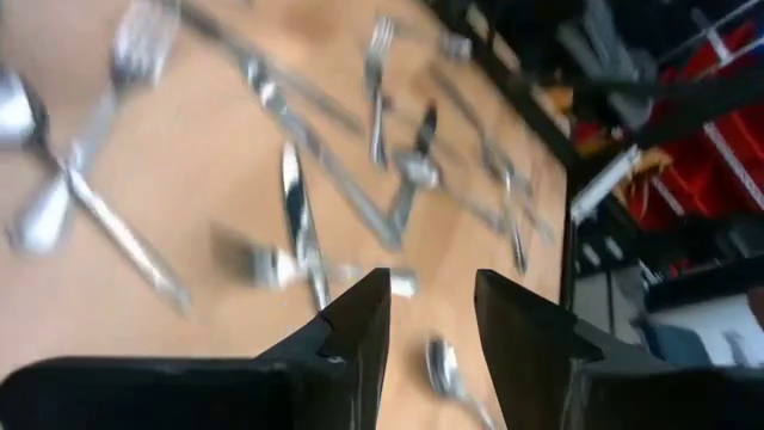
Which way would you flick the fork located at (147,30), left or right from the camera's view, to shrink its gap to the spoon located at (447,381)?

Right.

If a line-scan sensor read this frame column by column starting from the left edge, which would it capture first, the knife located at (306,249) or the fork located at (147,30)?

The fork.

Starting above the knife located at (306,249), does the gripper need to move right in the image to reach the spoon located at (447,381)?

Yes.

